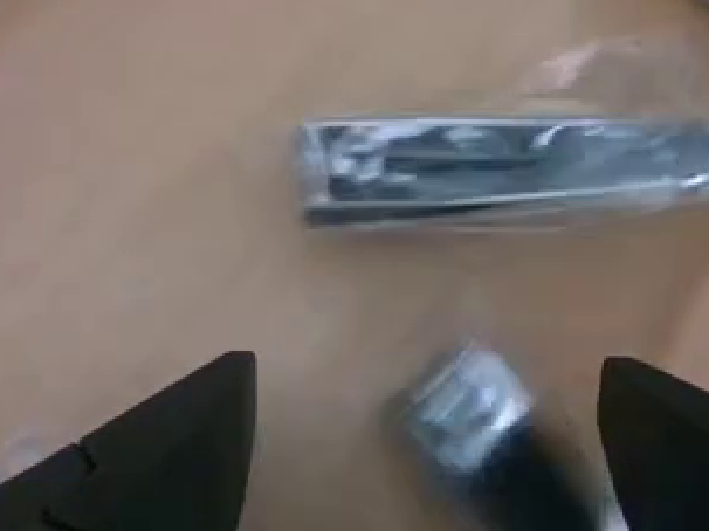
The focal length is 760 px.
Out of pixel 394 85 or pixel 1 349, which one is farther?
pixel 394 85

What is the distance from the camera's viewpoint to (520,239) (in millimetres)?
127

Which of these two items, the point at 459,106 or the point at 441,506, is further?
the point at 459,106

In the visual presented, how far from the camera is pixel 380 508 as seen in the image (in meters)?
0.110

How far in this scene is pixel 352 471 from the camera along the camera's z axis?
0.366ft

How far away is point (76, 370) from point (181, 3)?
0.068 meters

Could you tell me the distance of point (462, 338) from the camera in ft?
0.395

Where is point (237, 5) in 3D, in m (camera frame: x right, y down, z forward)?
(-0.021, -0.047, 0.138)

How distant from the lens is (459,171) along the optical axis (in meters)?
0.120

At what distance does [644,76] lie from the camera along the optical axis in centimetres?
14.3

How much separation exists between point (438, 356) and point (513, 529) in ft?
0.090

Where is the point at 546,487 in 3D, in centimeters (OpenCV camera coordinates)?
(2.9, 3.3, 11.3)

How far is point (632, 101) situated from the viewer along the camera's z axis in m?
0.140

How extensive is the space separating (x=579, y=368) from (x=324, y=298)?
0.042 m

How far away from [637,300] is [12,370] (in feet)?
0.323

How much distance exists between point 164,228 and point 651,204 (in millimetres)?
83

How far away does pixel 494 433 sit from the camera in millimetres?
115

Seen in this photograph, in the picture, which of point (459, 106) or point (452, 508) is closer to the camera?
point (452, 508)

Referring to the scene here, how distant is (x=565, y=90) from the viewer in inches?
5.49

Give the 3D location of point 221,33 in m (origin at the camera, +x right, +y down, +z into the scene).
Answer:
(-0.024, -0.041, 0.135)
